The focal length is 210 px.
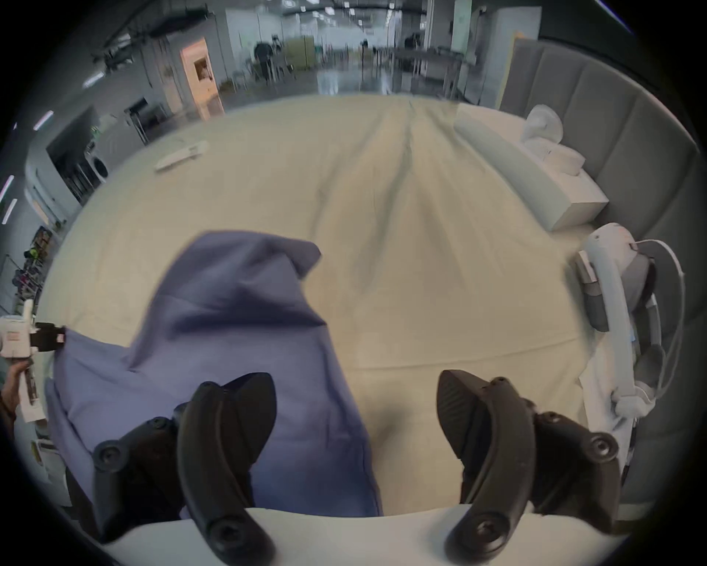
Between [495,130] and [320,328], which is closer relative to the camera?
[320,328]

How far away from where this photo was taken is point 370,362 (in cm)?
13.2

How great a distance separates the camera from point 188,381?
0.385 feet

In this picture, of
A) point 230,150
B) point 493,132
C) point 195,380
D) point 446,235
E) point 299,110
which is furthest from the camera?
point 299,110

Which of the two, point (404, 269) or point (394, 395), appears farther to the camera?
point (404, 269)

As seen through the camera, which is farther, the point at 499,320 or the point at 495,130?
the point at 495,130

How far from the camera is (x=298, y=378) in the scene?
0.394ft

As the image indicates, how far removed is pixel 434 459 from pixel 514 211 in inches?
11.04

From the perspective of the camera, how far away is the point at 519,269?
0.548 ft

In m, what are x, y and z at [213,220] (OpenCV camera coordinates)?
(-0.158, -0.071, 0.196)

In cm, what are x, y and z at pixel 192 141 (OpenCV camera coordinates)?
(-41.7, -36.7, 35.2)

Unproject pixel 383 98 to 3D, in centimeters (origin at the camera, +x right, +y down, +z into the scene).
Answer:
(8.5, -51.3, 43.2)

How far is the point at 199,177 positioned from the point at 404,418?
401 millimetres

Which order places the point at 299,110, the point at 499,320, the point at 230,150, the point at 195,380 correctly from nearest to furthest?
1. the point at 195,380
2. the point at 499,320
3. the point at 230,150
4. the point at 299,110

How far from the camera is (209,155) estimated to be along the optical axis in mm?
287

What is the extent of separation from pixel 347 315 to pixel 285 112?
51.6 centimetres

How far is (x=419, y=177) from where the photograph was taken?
0.746 feet

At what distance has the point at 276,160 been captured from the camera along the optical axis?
0.25 metres

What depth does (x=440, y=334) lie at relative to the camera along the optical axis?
5.50 inches

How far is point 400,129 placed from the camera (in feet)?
1.00

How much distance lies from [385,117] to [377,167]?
0.718ft

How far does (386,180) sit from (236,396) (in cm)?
24.1

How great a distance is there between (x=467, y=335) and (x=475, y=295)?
0.04 m
